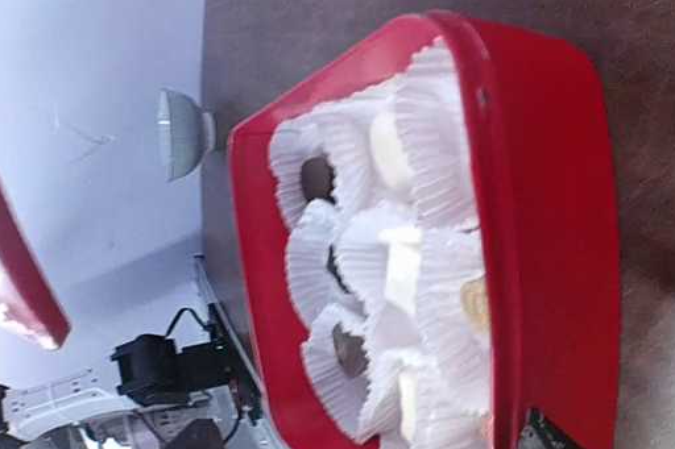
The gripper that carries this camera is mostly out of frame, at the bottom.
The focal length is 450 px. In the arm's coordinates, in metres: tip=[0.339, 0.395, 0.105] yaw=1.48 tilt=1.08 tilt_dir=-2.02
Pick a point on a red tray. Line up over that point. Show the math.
Red tray: at (529, 86)
Where the gripper would land: (582, 350)
Gap right in the picture ~ 0.008 m, after correcting for the viewing angle (in raw pixels, the point is left of the landing spot)
Gap up in the picture ~ 0.081 m
Picture right, in the arm's axes = (cos(yaw), sin(yaw)) = (cos(1.48), sin(1.48)) = (0.091, 0.996)
Picture up, in the arm's axes = (-sin(yaw), cos(yaw)) = (-0.996, 0.091)
Move = gap right * picture right + gap up * picture up = 0.008 * (0.091, 0.996) + 0.081 * (-0.996, 0.091) = (-0.080, 0.015) m
Goal = tip + move = (0.339, 0.395) + (-0.080, 0.015) = (0.259, 0.410) m
Length of the move = sqrt((-0.080)**2 + 0.015**2) = 0.081 m
Lined up already (within 0.02 m)? 0.081 >= 0.02, so no
